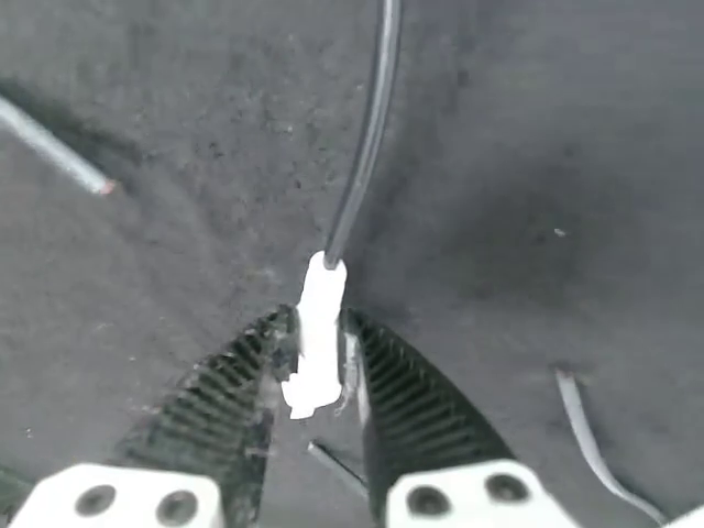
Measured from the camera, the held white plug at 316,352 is 0.124 m away.
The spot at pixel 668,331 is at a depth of 0.129 m.
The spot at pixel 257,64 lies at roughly 0.101 m from the camera.
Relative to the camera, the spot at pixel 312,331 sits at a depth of 0.124 m.
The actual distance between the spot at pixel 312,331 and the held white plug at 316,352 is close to 0.005 m.
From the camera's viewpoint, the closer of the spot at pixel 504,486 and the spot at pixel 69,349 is the spot at pixel 504,486.
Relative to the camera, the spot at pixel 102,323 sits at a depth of 0.164 m.
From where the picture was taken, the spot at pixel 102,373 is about 0.183 m away.
